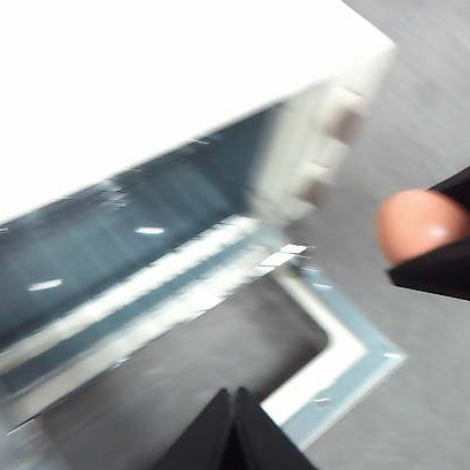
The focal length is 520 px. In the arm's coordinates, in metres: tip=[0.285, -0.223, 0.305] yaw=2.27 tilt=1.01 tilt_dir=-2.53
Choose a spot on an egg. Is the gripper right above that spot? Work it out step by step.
Egg: at (424, 224)
Spot straight below the gripper: below the image
Offset right in the image ~ 0.088 m
Offset up in the image ~ 0.103 m
Image right, in the arm's axes = (cos(yaw), sin(yaw)) = (cos(2.27), sin(2.27)) = (-0.644, 0.765)
Image up, in the arm's axes = (-sin(yaw), cos(yaw)) = (-0.765, -0.644)
Move = offset right * image right + offset up * image up = 0.088 * (-0.644, 0.765) + 0.103 * (-0.765, -0.644) = (-0.135, 0.001) m
Target = tip + move = (0.285, -0.223) + (-0.135, 0.001) = (0.150, -0.222) m
Distance to move = sqrt((-0.135)**2 + 0.001**2) = 0.135 m
Lined up (within 0.02 m)? 0.135 >= 0.02, so no
